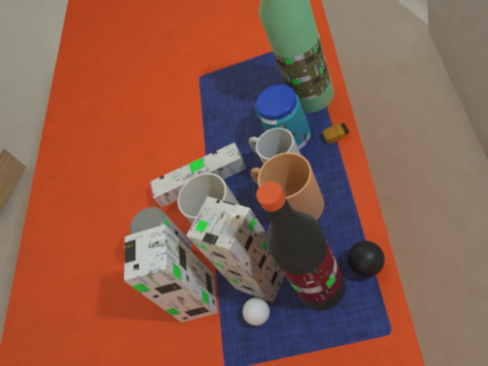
the box located at <169, 274>, width
Reply in plain English. -> Just about 10.1 cm.
Could you tell me whether the ball located at <366, 258> would fit into a gap 10 cm wide? True or false? -> True.
I'd like the distance from the camera to the mug located at <293, 181>. Reply in plain English. -> That's 91.4 cm.
What's the spatial distance between the mug located at <293, 181> and the box located at <169, 274>? Reply in plain English. -> I'd say 31.1 cm.
what is distance of the box located at <169, 274> to the camera
Reply in plain English. -> That's 71.0 cm.
